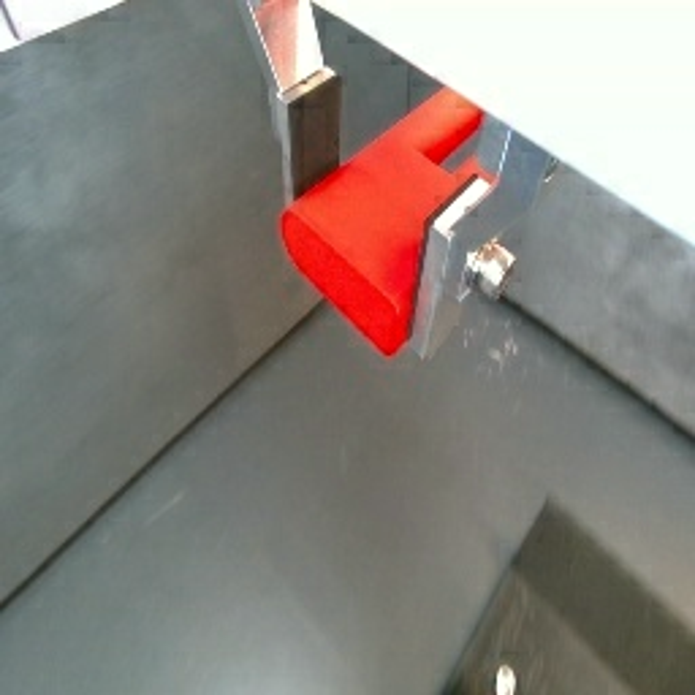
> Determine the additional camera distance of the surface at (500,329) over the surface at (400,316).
approx. 22.8 cm
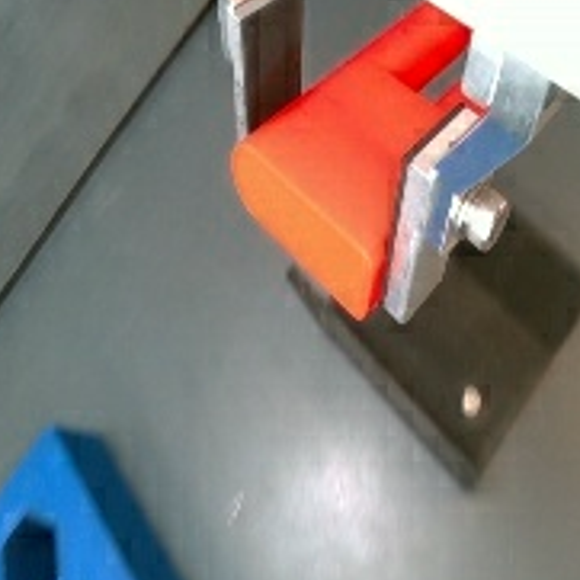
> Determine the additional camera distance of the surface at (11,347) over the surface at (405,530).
approx. 10.9 cm
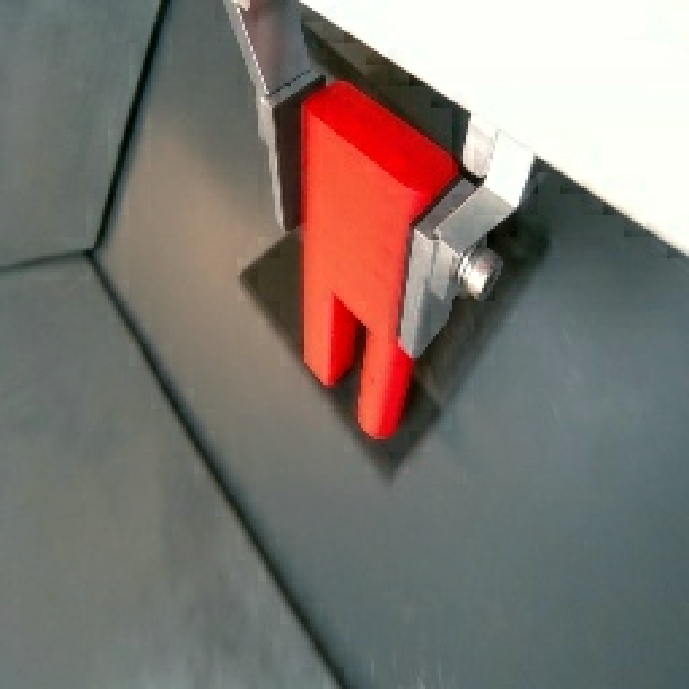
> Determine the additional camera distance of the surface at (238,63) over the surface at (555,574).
approx. 7.6 cm
